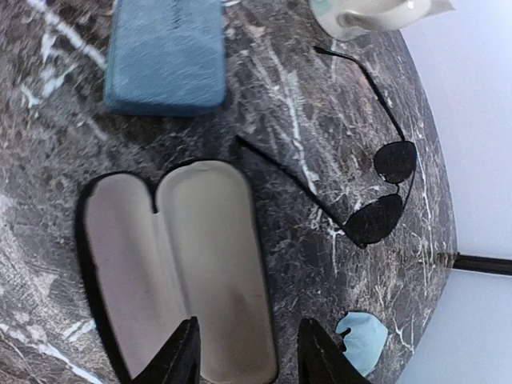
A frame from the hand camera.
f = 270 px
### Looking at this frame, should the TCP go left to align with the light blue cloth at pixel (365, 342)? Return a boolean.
false

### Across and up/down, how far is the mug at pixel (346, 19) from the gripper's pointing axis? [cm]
right: 9 centimeters, then up: 15 centimeters

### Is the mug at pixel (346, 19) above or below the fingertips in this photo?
above

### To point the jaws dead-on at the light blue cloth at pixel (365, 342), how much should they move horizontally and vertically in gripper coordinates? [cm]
right: 14 centimeters, then down: 19 centimeters

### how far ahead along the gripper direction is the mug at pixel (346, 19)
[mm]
211 millimeters

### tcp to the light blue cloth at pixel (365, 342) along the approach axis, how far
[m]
0.11 meters

